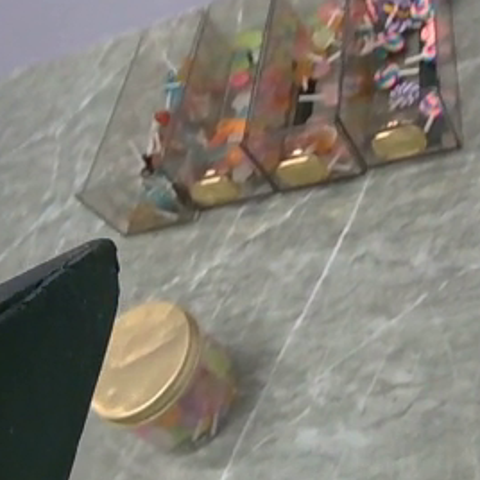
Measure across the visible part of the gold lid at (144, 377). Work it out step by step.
True size ≈ 7.8 cm
Endpoints: (131, 423), (167, 303)
Size in the image = sqrt((167 - 131)^2 + (423 - 303)^2) = 125 px
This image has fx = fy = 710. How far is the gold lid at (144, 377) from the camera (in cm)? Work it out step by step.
Depth = focal length * true size / size in the image = 710 * 7.8 / 125 = 44.3 cm
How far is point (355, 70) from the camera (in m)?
0.611
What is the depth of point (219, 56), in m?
0.751
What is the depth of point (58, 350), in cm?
12.0
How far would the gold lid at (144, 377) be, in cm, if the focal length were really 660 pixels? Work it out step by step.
Depth = focal length * true size / size in the image = 660 * 7.8 / 125 = 41.2 cm
